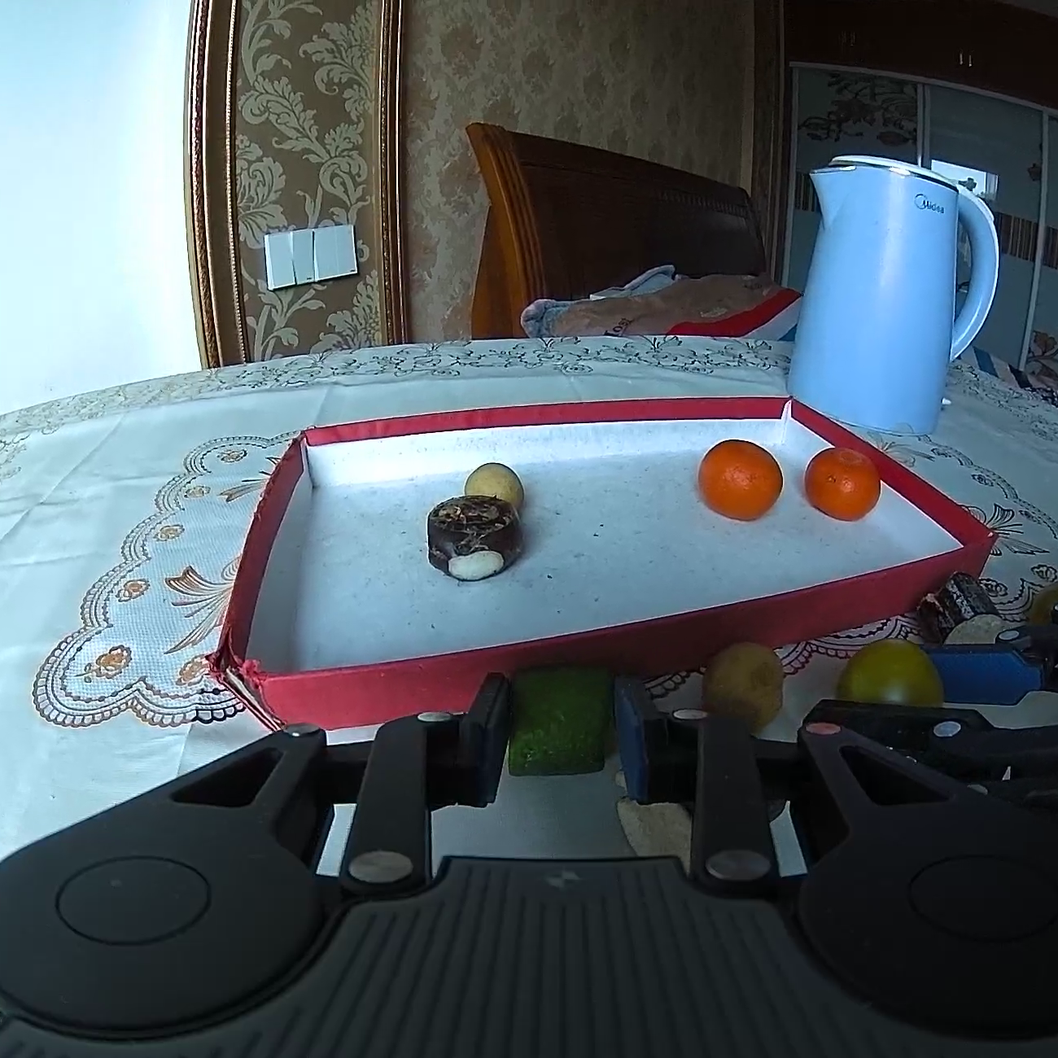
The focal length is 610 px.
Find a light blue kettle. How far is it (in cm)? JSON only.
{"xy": [889, 298], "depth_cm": 41.3}
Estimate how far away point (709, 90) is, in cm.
186.9
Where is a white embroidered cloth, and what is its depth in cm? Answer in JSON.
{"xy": [80, 505], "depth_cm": 30.5}
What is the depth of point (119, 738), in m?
0.163
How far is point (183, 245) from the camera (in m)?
0.665
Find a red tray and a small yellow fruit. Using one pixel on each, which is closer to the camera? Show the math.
Red tray: at (425, 685), depth ≈ 17.2 cm
Small yellow fruit: at (492, 487), depth ≈ 28.2 cm
Comparison: 17.2 < 28.2
Closer: red tray
